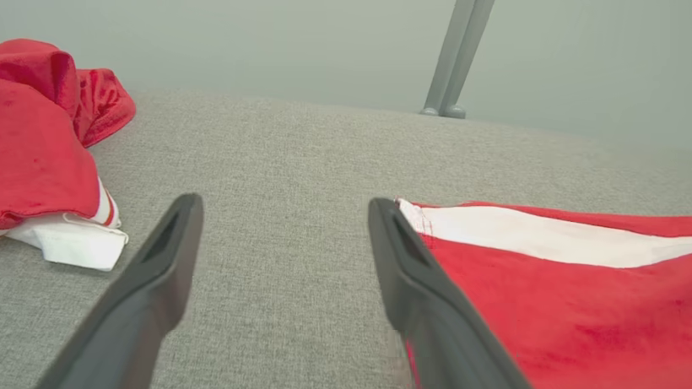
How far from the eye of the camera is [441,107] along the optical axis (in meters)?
0.776

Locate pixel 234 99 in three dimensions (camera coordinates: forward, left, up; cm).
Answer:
(41.0, 11.4, 9.8)

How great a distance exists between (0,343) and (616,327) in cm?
29.7

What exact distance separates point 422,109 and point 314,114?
40.4 centimetres

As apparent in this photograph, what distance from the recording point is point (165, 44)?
64.2 cm

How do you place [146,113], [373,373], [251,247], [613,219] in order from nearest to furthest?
[373,373], [251,247], [613,219], [146,113]

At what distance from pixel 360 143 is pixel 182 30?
44.8cm

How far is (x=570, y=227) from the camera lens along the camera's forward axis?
28.6 cm

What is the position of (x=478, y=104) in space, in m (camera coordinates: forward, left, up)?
(0.791, -0.236, 0.164)

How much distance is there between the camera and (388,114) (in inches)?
17.51

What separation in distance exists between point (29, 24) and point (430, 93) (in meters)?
0.693

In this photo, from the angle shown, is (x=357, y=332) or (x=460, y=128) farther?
(x=460, y=128)

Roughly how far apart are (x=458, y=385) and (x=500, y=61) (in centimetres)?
76.4

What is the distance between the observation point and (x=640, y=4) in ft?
2.337

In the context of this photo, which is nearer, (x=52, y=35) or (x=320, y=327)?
(x=320, y=327)

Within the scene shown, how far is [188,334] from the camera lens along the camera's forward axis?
0.620 feet

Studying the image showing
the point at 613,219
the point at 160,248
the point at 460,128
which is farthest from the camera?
the point at 460,128

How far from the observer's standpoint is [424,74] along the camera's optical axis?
730mm

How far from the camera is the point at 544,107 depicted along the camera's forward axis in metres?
0.807

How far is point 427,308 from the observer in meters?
0.078

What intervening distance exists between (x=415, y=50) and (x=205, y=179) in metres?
0.524

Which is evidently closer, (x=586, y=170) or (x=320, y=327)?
(x=320, y=327)

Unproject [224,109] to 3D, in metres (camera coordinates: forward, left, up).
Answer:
(0.384, 0.116, 0.083)
